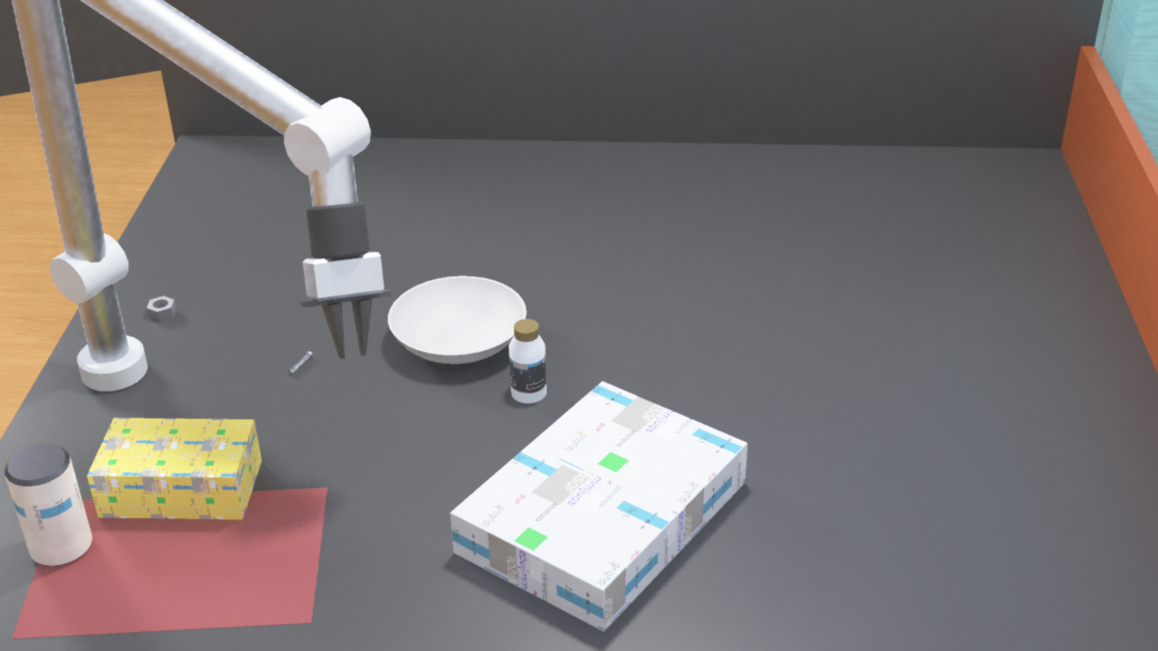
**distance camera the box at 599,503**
about 5.2 feet

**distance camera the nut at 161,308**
about 6.4 feet

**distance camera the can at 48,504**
about 5.1 feet

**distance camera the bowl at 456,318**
about 6.4 feet

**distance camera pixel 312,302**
about 5.1 feet

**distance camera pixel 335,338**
about 5.1 feet

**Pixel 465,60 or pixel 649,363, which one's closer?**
pixel 649,363

